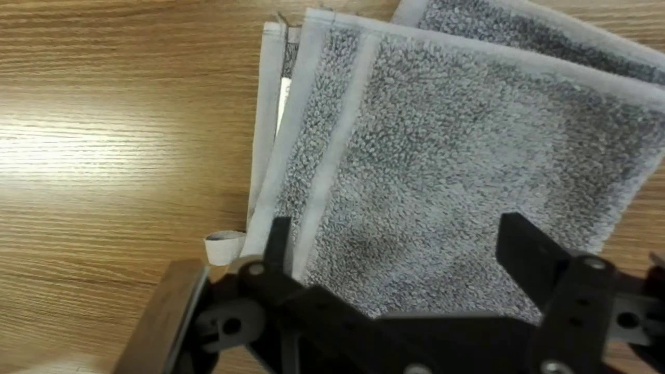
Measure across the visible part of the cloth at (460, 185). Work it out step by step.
Physical span ≈ 18.5 cm
Opposite edges: (277, 137), (613, 226)
Span in the image = √((613 − 277)² + (226 − 137)²) = 348 px
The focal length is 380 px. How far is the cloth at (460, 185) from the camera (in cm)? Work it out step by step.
Depth = focal length × physical span ÷ span in the image = 380 × 18.5 ÷ 348 = 20.2 cm
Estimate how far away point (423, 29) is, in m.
0.193
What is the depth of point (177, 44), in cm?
23.0
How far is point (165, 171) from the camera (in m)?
0.259
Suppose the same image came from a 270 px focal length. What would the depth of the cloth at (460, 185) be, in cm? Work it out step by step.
Depth = focal length × physical span ÷ span in the image = 270 × 18.5 ÷ 348 = 14.4 cm
